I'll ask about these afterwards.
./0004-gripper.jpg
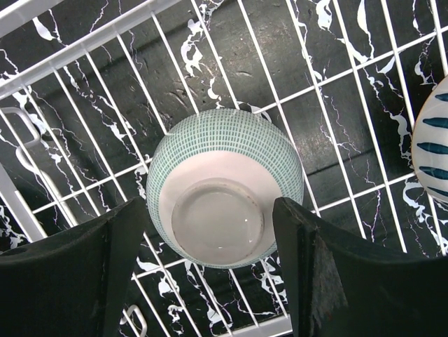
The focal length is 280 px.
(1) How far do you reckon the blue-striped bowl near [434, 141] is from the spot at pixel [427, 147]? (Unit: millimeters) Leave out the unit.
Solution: 6
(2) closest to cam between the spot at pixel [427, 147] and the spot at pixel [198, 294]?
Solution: spot at pixel [427, 147]
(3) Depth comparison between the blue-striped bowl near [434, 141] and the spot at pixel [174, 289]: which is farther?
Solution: spot at pixel [174, 289]
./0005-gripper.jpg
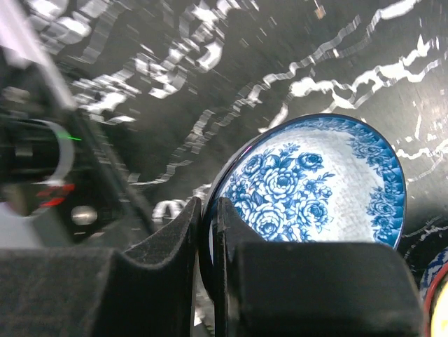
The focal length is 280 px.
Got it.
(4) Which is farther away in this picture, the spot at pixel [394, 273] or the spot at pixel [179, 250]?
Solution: spot at pixel [179, 250]
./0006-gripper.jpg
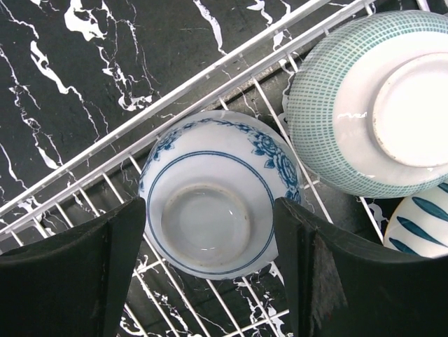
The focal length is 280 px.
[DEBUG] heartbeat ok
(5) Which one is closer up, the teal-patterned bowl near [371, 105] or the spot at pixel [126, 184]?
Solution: teal-patterned bowl near [371, 105]
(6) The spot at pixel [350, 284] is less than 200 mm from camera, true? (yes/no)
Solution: yes
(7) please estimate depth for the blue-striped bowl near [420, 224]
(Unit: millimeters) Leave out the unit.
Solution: 162
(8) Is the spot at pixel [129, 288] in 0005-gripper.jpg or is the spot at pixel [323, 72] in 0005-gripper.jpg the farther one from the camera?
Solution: spot at pixel [323, 72] in 0005-gripper.jpg
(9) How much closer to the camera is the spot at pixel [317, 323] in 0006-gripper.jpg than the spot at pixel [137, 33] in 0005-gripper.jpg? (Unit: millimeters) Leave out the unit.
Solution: 181
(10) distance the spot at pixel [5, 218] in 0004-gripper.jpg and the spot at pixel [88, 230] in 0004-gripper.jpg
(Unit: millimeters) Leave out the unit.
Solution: 252
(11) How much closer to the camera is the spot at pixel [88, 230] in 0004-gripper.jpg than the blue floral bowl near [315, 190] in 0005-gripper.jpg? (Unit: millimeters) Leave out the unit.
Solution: 76
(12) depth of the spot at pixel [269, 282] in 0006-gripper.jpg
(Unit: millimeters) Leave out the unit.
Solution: 262
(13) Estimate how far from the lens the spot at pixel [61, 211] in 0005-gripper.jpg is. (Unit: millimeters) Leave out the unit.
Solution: 294
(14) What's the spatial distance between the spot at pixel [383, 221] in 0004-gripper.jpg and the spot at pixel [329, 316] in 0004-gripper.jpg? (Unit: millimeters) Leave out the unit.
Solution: 205
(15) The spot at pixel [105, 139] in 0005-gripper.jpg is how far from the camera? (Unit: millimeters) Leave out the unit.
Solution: 283
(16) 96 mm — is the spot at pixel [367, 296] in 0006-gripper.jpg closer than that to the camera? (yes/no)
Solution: yes
